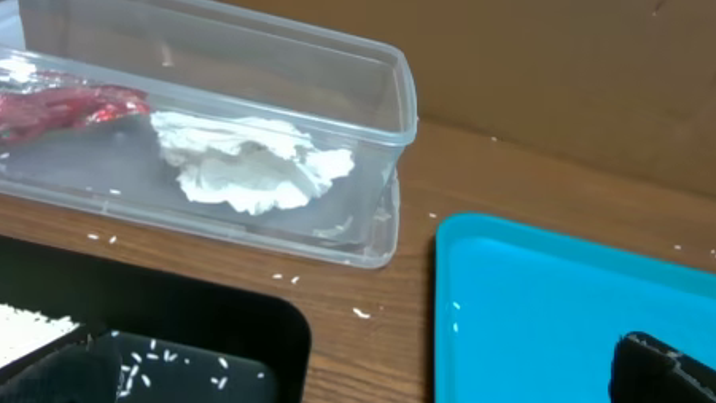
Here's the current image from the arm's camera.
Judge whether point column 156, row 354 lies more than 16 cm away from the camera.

Yep

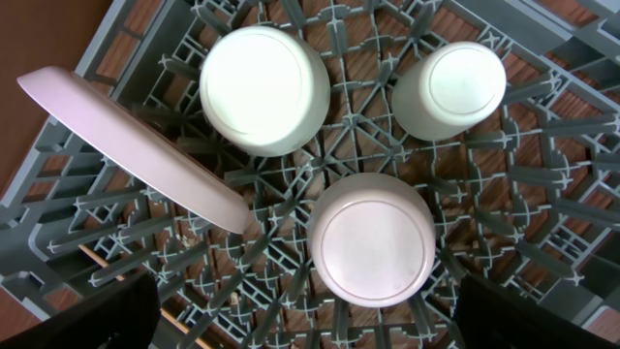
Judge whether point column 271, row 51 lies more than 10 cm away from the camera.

Yep

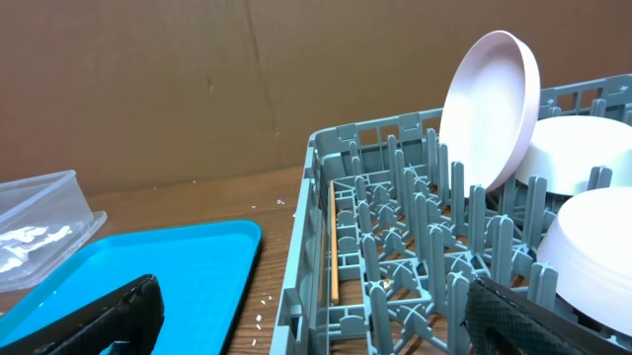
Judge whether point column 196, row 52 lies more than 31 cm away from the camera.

Yep

